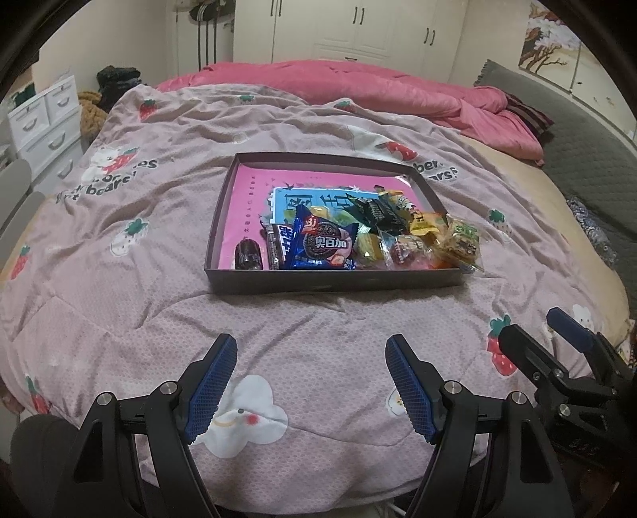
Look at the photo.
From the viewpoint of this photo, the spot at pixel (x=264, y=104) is 20.1 inches away.
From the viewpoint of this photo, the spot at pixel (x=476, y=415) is 2.2 inches away.
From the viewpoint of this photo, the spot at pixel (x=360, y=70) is 39.3 inches away.
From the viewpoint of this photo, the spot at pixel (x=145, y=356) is 6.8 inches away.
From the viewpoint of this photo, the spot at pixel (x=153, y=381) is 6.4 inches away.
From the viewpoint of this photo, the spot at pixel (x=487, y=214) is 14.1 inches away.
